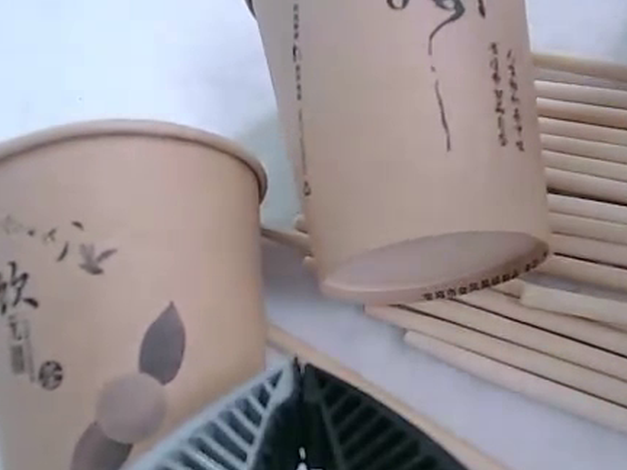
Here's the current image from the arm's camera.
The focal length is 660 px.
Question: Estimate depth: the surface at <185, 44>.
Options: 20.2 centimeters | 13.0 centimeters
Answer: 20.2 centimeters

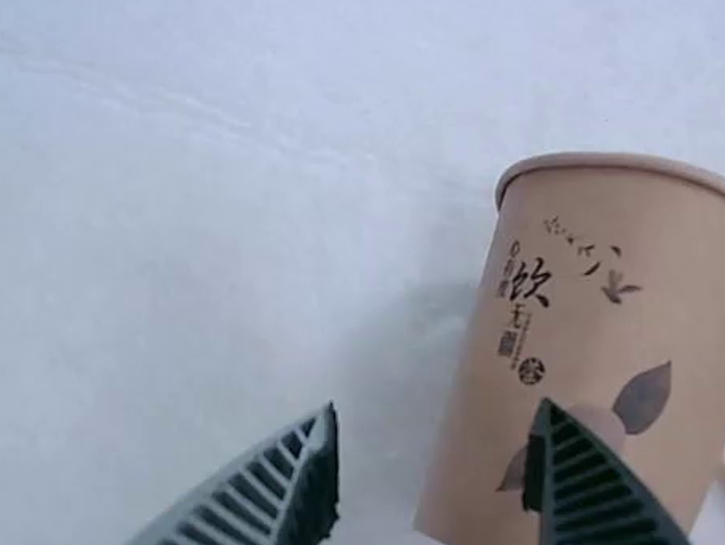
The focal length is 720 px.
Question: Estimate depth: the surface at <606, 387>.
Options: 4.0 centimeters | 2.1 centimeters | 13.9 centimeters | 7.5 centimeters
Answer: 13.9 centimeters

